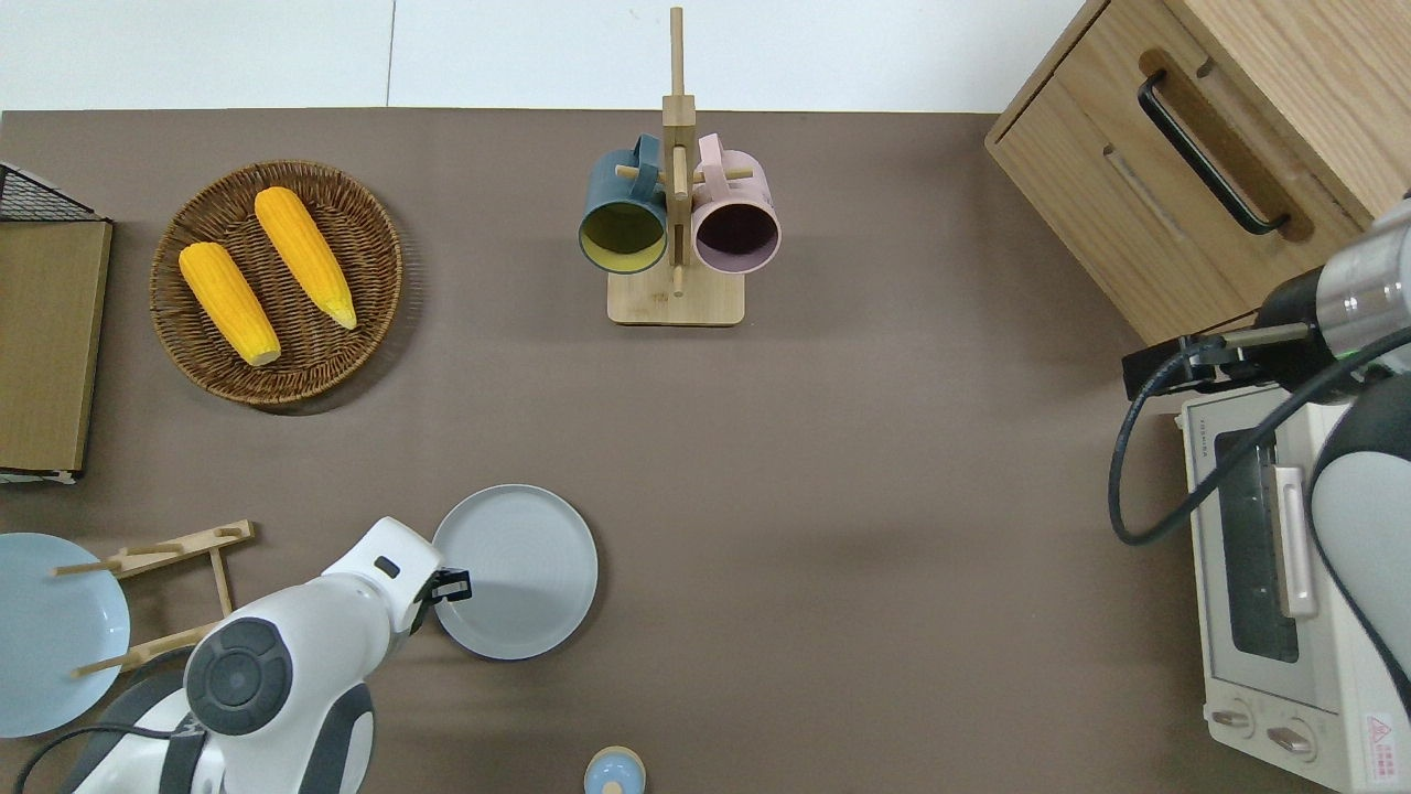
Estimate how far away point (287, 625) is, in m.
0.50
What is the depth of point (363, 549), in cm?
63.1
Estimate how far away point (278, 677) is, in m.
0.48
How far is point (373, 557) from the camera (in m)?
0.63
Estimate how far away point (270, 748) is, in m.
0.49
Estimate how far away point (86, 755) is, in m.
0.51
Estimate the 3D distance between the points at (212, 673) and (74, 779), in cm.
12.5
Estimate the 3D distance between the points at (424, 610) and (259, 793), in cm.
21.5
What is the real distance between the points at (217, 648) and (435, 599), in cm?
24.9
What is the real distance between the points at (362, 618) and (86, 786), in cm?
18.4
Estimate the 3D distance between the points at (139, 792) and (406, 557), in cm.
22.1
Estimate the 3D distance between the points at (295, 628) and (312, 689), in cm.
4.2
